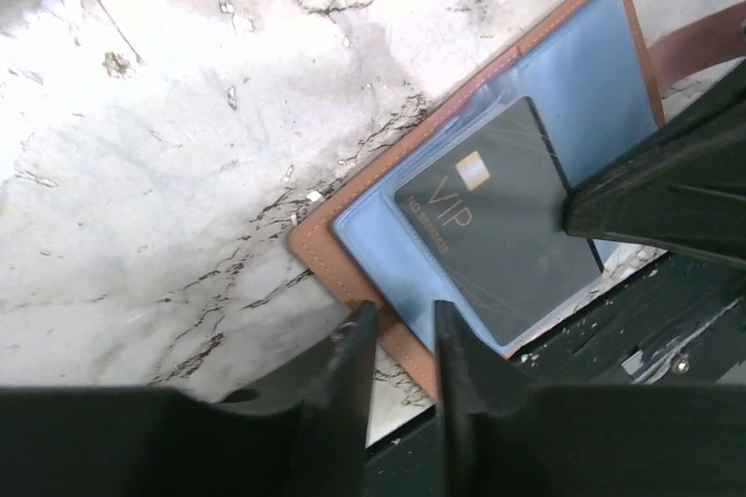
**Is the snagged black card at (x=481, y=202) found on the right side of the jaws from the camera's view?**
yep

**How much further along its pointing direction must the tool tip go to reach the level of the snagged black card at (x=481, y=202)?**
0.035m

